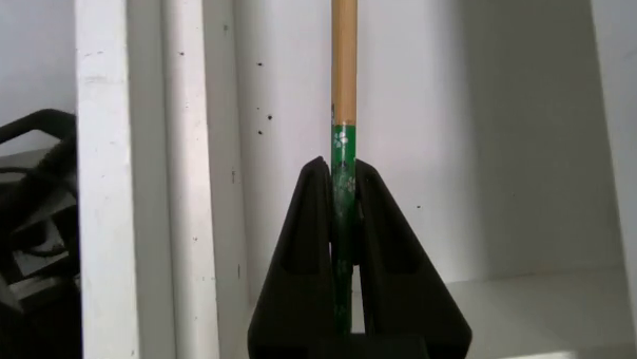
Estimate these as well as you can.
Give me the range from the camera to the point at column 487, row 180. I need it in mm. Around 296 mm
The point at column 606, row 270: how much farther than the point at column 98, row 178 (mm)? Around 174 mm
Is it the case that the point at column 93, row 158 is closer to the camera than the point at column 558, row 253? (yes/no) Yes
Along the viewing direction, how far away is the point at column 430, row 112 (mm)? Around 298 mm
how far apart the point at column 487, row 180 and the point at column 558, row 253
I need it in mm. Around 86 mm
